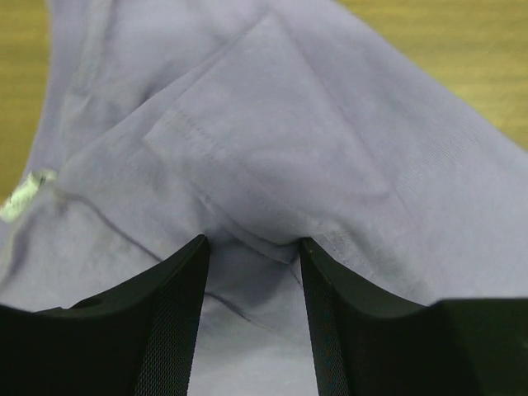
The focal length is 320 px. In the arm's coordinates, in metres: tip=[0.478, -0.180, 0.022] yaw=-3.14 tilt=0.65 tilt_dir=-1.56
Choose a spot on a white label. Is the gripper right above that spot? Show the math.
White label: at (22, 195)
Going straight down, the gripper lands at: (253, 237)
Error right in the picture ≈ -0.107 m
Error up in the picture ≈ 0.019 m
Picture right, in the arm's axes = (cos(yaw), sin(yaw)) = (cos(-3.14), sin(-3.14)) = (-1.000, -0.002)
Picture up, in the arm's axes = (-sin(yaw), cos(yaw)) = (0.002, -1.000)
Move = error right × picture right + error up × picture up = -0.107 × (-1.000, -0.002) + 0.019 × (0.002, -1.000) = (0.107, -0.019) m
Goal = tip + move = (0.478, -0.180) + (0.107, -0.019) = (0.585, -0.199) m
Length of the move = √(0.107² + (-0.019)²) = 0.109 m
Lined up (within 0.02 m)? 0.109 ≥ 0.02, so no
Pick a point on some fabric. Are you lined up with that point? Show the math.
Fabric: at (257, 125)
Going straight down, the gripper lands at: (253, 237)
Error right in the picture ≈ 0.003 m
Error up in the picture ≈ 0.050 m
Picture right, in the arm's axes = (cos(yaw), sin(yaw)) = (cos(-3.14), sin(-3.14)) = (-1.000, -0.002)
Picture up, in the arm's axes = (-sin(yaw), cos(yaw)) = (0.002, -1.000)
Move = error right × picture right + error up × picture up = 0.003 × (-1.000, -0.002) + 0.050 × (0.002, -1.000) = (-0.003, -0.050) m
Goal = tip + move = (0.478, -0.180) + (-0.003, -0.050) = (0.475, -0.230) m
Length of the move = √((-0.003)² + (-0.050)²) = 0.050 m
Lined up (within 0.02 m)? 0.050 ≥ 0.02, so no
